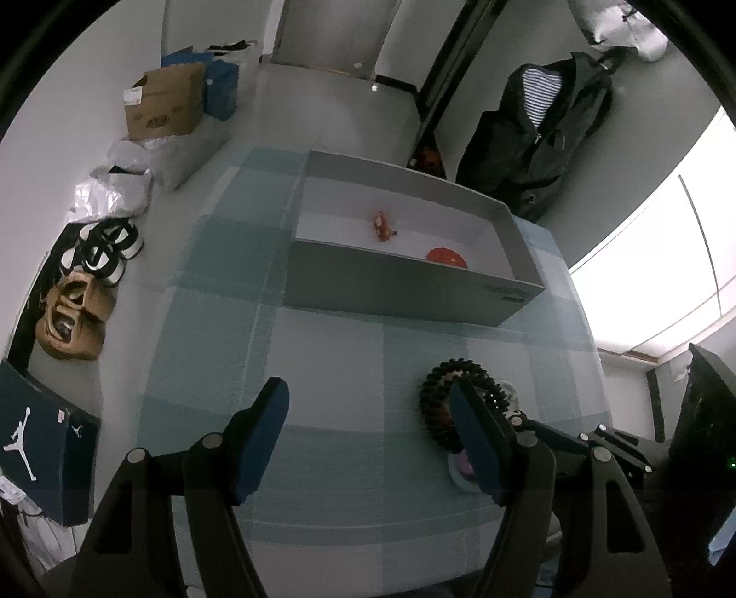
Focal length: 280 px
Question: depth of the small red trinket seen at (x=382, y=226)
[A] 0.107 metres
[B] 0.225 metres
Answer: [B] 0.225 metres

Question: Is the spot at pixel (x=468, y=258) nearer to the camera than the grey box seen at (x=400, y=285), or the other way round?
[A] the grey box seen at (x=400, y=285)
[B] the spot at pixel (x=468, y=258)
Answer: [A] the grey box seen at (x=400, y=285)

Question: What's the camera depth reading for the spot at pixel (x=396, y=490)?
[A] 0.145 metres
[B] 0.317 metres
[C] 0.066 metres
[D] 0.030 metres
Answer: [A] 0.145 metres

Question: Report the depth value at the black jacket seen at (x=538, y=147).
[A] 0.263 metres
[B] 0.555 metres
[C] 0.181 metres
[D] 0.382 metres
Answer: [D] 0.382 metres

Question: which of the spot at pixel (x=137, y=233) and the spot at pixel (x=540, y=115) does the camera see from farther away
[A] the spot at pixel (x=137, y=233)
[B] the spot at pixel (x=540, y=115)
Answer: [A] the spot at pixel (x=137, y=233)

